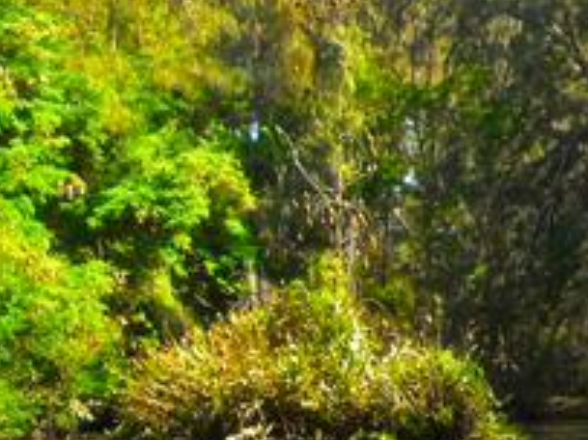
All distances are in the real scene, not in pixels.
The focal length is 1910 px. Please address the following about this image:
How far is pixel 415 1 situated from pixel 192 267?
12.8 m

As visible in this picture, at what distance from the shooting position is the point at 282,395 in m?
25.6

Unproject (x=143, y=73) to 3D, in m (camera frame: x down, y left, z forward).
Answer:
(-3.20, 3.29, 42.08)

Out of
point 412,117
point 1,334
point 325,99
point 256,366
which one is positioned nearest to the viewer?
point 256,366

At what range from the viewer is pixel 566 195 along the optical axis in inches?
1840

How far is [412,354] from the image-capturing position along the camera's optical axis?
25.8 metres

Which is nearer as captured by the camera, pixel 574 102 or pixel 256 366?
pixel 256 366

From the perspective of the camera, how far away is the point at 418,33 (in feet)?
177

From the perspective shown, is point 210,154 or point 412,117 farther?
point 412,117

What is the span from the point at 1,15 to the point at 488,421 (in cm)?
1615

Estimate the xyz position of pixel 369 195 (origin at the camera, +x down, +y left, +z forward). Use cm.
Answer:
(-60, -184, 4660)

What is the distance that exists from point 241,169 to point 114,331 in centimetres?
906

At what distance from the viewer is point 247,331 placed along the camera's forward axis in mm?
26757

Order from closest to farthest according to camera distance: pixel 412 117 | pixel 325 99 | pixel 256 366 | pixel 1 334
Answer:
pixel 256 366 → pixel 1 334 → pixel 325 99 → pixel 412 117

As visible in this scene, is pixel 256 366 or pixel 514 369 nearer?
pixel 256 366

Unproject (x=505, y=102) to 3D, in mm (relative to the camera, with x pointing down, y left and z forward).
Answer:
(-2930, -5282, 47694)

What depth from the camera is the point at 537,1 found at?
149 ft

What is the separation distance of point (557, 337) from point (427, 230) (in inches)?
184

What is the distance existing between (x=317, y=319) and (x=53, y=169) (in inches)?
437

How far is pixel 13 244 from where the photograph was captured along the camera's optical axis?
33.4m

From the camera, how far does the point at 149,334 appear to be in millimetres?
39853

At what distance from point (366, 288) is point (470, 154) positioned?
5014 millimetres

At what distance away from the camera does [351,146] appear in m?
44.5
